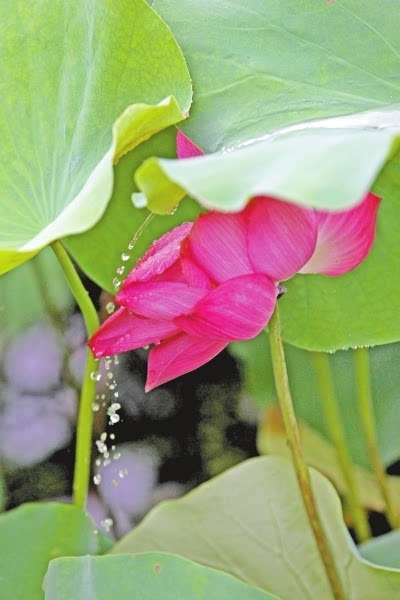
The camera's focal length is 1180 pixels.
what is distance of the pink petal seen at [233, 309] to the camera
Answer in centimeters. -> Its depth is about 69.6 centimeters.
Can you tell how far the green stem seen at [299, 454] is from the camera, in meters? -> Approximately 0.776 meters.
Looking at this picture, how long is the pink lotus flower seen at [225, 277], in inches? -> Around 7.6 inches, longest side.
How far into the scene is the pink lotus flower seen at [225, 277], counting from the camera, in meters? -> Roughly 0.705 meters.
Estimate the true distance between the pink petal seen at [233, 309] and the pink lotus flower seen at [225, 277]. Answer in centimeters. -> Just about 2.1 centimeters.
